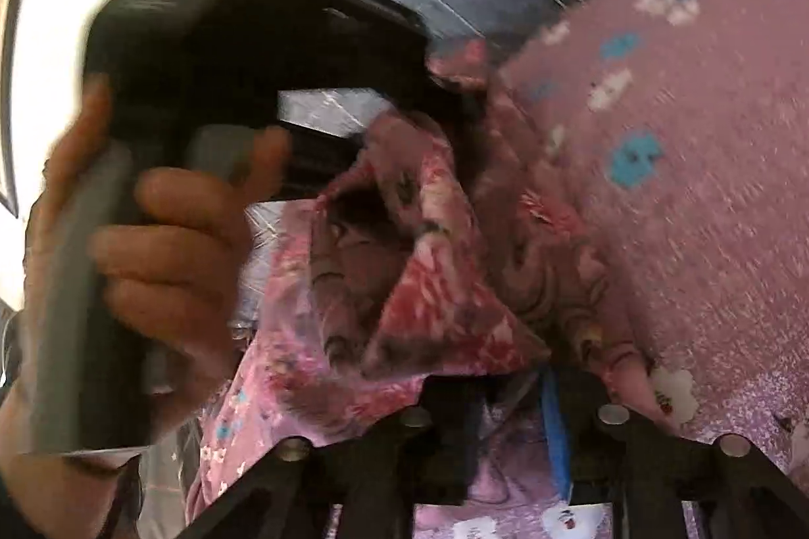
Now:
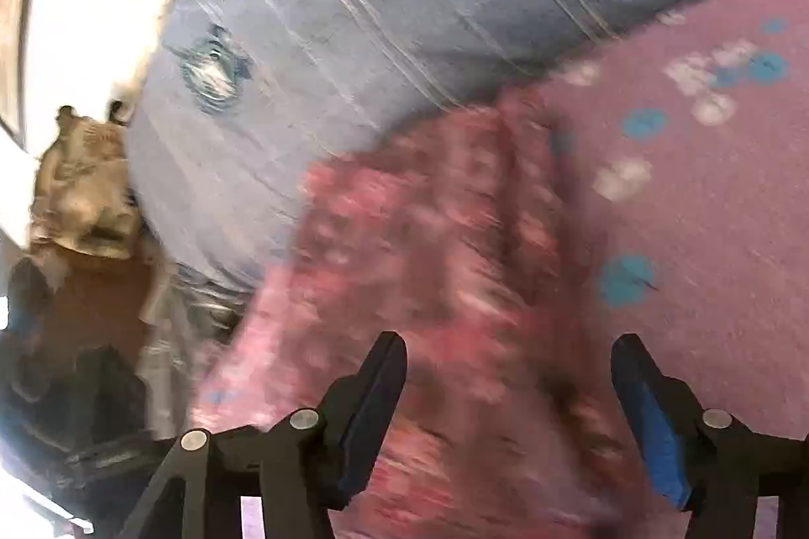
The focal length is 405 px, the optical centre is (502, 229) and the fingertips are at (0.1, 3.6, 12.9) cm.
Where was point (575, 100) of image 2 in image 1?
[555, 53]
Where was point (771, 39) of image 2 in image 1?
out of view
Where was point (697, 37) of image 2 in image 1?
out of view
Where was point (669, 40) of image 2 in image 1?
out of view
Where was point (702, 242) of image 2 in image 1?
[697, 107]
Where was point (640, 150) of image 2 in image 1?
[621, 64]
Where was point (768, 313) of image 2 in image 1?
[786, 140]
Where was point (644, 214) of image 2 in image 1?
[636, 106]
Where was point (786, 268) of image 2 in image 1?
[785, 100]
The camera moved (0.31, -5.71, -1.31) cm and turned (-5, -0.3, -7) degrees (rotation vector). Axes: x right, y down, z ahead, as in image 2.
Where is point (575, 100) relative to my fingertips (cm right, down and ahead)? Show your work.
In image 1: (555, 53)
Lens distortion: too large to triangulate
Depth by eye ≈ 26.6 cm
Right of the camera ≈ 5.1 cm
Down from the camera ≈ -8.9 cm
Offset = (right, down, depth) − fingertips = (5.1, -8.9, 26.6) − (0.1, 3.6, 12.9) = (5.0, -12.5, 13.7) cm
Between the fingers? no
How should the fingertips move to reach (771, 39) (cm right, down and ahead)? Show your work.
In image 1: out of view, so can't triangulate
Depth by eye ≈ 17.8 cm
Right of the camera ≈ 15.6 cm
Down from the camera ≈ -11.0 cm
Offset = (right, down, depth) − fingertips = (15.6, -11.0, 17.8) − (0.1, 3.6, 12.9) = (15.5, -14.6, 4.9) cm
Between the fingers? no
